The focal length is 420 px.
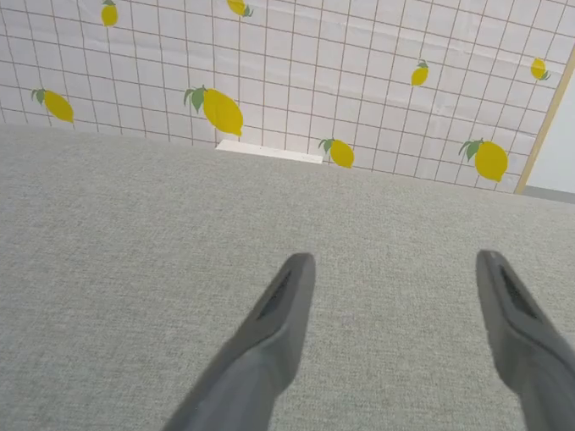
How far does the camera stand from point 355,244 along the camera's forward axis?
0.940 feet

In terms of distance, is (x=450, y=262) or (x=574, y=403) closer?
(x=574, y=403)

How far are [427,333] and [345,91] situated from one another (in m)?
0.71

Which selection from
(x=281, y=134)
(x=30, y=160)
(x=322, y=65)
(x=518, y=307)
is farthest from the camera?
(x=281, y=134)

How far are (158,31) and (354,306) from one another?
0.79m

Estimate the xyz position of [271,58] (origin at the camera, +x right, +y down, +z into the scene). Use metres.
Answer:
(-0.028, -0.307, 0.849)

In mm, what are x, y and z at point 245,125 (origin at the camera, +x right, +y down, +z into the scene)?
(-86, -192, 934)

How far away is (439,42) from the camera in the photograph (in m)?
0.77

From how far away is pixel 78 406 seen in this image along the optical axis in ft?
0.60

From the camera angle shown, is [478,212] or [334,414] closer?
[334,414]

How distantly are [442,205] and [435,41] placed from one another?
554 mm

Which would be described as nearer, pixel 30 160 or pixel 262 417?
pixel 262 417

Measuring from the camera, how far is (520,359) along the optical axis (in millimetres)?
71

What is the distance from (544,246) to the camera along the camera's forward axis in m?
0.30

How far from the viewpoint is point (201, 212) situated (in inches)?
12.23

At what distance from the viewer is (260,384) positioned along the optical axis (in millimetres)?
76

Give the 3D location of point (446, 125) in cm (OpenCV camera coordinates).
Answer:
(33.7, -19.6, 85.0)

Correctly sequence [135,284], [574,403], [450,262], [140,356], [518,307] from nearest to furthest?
[574,403]
[518,307]
[140,356]
[135,284]
[450,262]

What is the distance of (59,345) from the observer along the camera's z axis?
0.21 m

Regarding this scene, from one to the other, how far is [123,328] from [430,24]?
2.513 feet

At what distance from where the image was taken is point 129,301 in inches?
9.20

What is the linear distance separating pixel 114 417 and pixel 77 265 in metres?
0.10

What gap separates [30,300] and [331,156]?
0.75 meters
